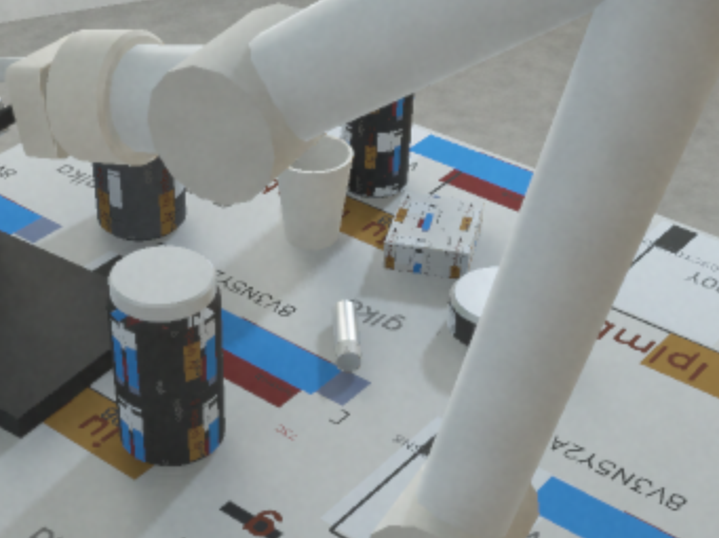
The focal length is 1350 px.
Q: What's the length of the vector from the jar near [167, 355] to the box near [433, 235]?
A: 357 mm
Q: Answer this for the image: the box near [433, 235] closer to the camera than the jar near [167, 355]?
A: no
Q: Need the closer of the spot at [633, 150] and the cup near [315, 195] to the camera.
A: the spot at [633, 150]
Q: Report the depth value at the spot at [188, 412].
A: 960 mm
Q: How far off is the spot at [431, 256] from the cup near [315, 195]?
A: 114 mm
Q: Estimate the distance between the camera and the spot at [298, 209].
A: 1209 mm
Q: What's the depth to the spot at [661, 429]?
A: 1051 mm
